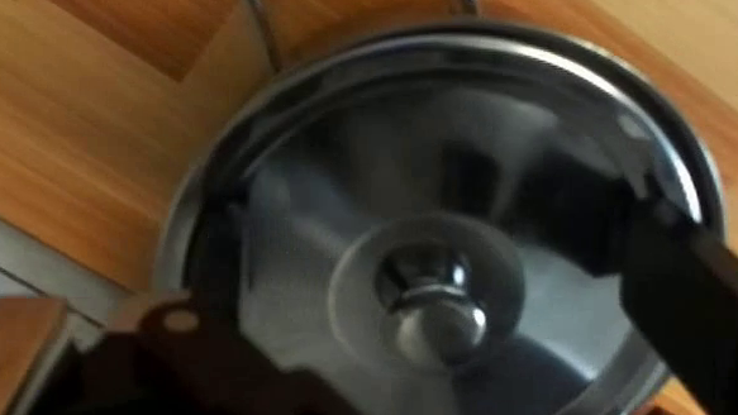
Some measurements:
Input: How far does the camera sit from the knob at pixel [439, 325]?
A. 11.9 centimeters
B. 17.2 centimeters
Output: B
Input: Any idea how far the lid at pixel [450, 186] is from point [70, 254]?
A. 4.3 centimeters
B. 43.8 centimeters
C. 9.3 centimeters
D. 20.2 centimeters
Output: C
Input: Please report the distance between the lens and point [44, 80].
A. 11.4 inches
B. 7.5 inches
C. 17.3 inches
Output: B
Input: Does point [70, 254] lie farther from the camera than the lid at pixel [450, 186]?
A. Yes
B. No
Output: A
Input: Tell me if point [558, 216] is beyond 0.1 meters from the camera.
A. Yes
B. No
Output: A
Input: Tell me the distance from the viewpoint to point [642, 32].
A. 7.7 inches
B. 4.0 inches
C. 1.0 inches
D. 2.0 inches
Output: A
